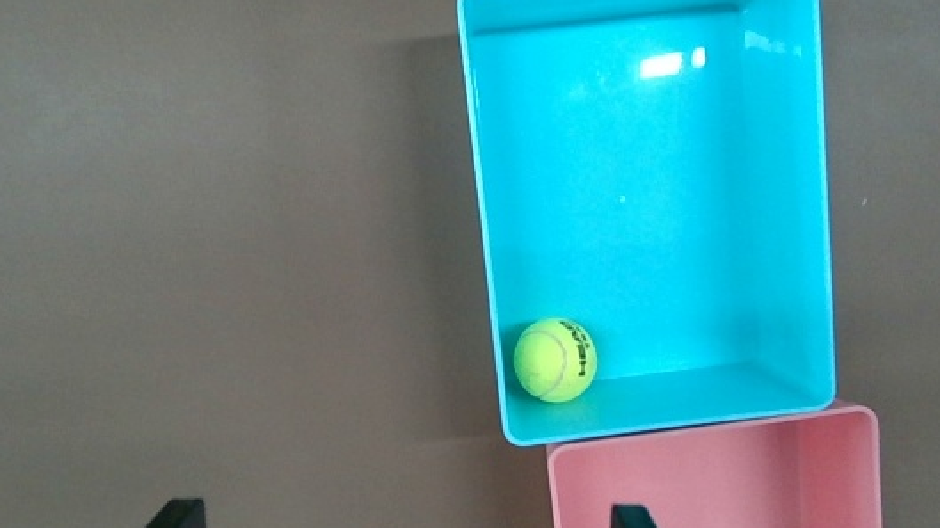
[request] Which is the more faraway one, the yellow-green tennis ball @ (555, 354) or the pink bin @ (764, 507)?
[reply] The pink bin is the more distant one.
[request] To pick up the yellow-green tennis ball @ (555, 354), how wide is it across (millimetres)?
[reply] About 63 mm across.
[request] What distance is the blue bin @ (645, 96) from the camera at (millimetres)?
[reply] It's about 561 mm away.
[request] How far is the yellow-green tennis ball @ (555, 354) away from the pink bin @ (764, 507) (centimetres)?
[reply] My estimate is 25.7 cm.
